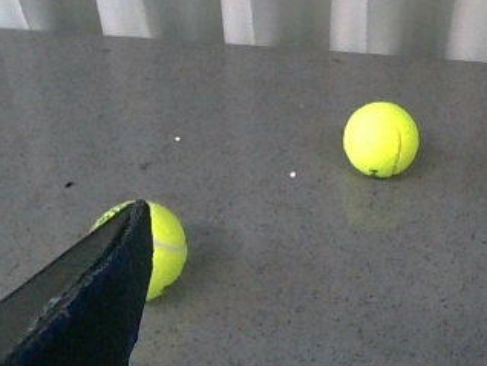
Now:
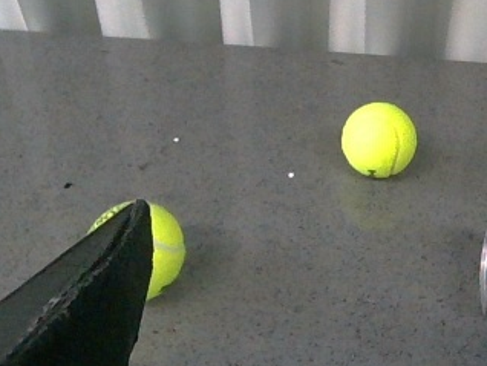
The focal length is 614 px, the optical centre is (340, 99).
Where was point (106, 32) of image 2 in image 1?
[107, 31]
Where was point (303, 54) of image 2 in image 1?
[305, 53]
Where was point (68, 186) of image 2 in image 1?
[69, 185]
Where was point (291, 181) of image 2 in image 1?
[293, 180]
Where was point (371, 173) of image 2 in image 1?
[373, 173]
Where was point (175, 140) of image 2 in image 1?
[176, 139]
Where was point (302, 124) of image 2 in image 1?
[303, 124]
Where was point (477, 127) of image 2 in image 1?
[478, 127]
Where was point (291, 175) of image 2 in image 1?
[293, 174]
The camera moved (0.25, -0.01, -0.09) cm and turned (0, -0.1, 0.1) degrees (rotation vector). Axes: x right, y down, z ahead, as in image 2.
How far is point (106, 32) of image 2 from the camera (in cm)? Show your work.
Match in image 1: (107, 31)
Lens distortion: small
Without the rotation = (107, 31) rotated by (0, 0.1, -0.1) degrees = (108, 31)
Parallax in x = 108 − 106 = 2 px, too small to triangulate
Estimated depth ≈ 78.3 cm
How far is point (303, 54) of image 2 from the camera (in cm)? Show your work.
Match in image 1: (305, 53)
Lens distortion: small
Without the rotation = (305, 53) rotated by (0, 0.1, -0.1) degrees = (306, 53)
Parallax in x = 306 − 303 = 3 px, too small to triangulate
Estimated depth ≈ 77.0 cm
